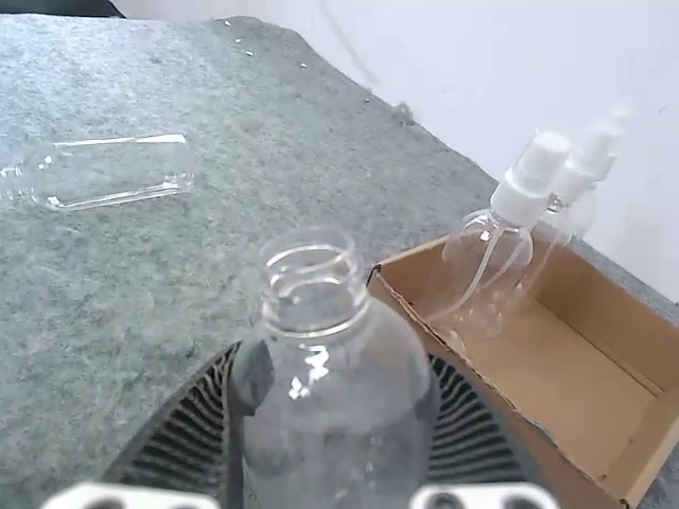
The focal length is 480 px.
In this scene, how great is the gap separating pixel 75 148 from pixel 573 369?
1.333 feet

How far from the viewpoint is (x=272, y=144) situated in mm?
475

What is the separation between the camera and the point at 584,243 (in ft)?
1.625

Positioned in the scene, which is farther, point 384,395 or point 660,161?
point 660,161

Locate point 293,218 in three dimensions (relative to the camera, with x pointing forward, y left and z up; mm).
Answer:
(387, 46, 30)

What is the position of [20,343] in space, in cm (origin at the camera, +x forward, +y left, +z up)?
(23.5, 16.1, -4.3)

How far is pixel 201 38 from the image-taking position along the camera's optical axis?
0.634 metres

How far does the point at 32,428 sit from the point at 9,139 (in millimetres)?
250

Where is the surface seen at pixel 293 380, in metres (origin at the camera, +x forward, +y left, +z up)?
(0.100, 0.012, -0.026)

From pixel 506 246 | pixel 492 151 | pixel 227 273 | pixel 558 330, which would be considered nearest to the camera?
pixel 506 246

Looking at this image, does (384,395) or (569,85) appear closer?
(384,395)

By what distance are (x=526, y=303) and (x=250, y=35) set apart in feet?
1.818

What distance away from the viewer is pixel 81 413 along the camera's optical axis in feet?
0.713

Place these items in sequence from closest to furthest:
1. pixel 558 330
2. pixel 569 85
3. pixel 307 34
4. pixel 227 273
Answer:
pixel 227 273 < pixel 558 330 < pixel 569 85 < pixel 307 34

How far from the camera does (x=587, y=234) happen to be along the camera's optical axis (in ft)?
1.619

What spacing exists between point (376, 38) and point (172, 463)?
632mm

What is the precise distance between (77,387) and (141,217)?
136mm

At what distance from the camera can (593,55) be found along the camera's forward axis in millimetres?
444

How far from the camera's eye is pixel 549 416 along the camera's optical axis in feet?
1.014

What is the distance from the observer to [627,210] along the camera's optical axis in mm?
459

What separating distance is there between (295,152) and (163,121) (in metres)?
0.124

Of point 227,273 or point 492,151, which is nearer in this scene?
point 227,273

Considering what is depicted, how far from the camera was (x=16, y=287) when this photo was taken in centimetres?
25.7
